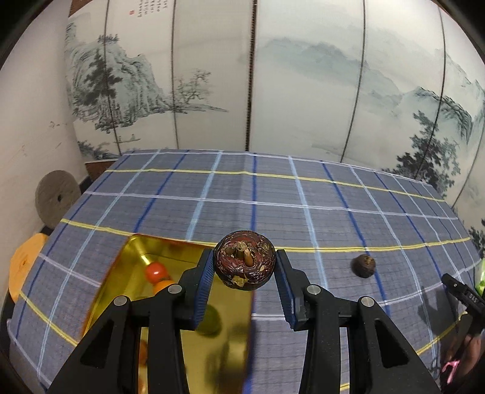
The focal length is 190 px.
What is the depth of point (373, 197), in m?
0.41
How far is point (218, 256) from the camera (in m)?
0.10
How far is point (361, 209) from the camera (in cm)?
36.9
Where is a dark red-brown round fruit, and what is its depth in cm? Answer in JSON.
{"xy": [245, 256], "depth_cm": 10.1}
